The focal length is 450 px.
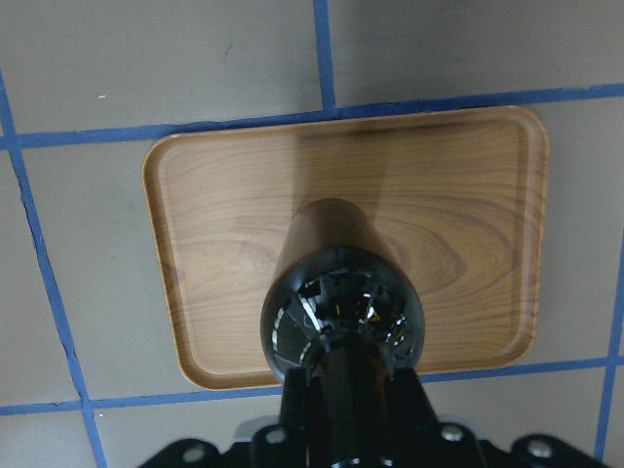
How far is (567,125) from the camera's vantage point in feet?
1.141

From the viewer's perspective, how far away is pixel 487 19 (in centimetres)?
32.4

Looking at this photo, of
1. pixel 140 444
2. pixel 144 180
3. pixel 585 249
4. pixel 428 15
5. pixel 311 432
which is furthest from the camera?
pixel 140 444

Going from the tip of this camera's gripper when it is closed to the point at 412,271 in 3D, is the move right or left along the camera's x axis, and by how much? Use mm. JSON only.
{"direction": "right", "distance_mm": 69}

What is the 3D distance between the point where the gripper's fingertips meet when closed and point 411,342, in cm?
4.4

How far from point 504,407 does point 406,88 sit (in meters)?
0.307

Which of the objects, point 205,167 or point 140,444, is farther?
point 140,444

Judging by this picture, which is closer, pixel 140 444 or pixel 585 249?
pixel 585 249

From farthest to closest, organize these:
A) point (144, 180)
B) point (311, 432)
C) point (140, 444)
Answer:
point (140, 444) > point (144, 180) > point (311, 432)

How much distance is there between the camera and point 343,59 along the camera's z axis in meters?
0.330

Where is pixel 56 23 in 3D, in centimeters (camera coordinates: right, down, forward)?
(-18.5, -14.9, 31.8)

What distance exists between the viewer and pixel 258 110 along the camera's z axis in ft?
1.113

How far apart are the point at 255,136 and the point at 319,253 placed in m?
0.172

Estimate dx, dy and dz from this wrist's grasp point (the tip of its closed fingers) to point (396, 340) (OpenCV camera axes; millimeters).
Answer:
(21, -14, 24)

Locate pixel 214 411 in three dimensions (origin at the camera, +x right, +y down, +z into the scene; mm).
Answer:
(-94, 166, 419)

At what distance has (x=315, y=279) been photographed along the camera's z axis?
189mm

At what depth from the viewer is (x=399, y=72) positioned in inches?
13.14

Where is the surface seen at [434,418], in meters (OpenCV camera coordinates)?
(0.032, 0.051, 0.124)

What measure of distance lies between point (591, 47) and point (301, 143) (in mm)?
225

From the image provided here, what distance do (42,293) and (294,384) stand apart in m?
0.324

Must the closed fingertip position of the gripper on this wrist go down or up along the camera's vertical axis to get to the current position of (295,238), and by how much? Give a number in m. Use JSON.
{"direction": "up", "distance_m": 0.055}

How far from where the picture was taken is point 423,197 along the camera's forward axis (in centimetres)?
36.0

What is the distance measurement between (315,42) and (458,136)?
0.129 metres

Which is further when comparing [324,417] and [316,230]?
[316,230]

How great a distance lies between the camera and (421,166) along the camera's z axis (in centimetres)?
35.3

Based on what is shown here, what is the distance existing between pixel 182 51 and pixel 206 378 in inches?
10.77

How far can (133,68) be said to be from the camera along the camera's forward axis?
1.078ft
